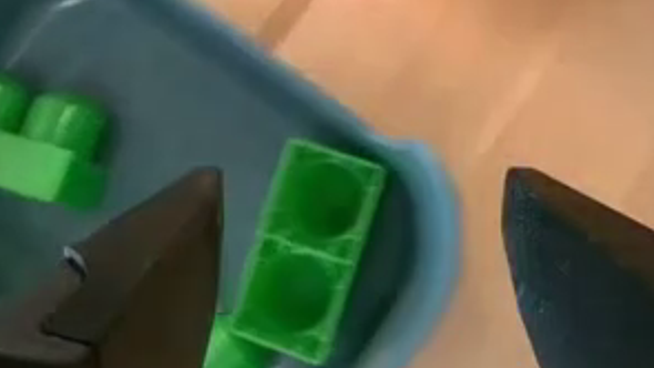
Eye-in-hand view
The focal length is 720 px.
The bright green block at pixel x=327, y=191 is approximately 3.3 centimetres in width.
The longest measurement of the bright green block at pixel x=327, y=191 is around 6.5 centimetres.
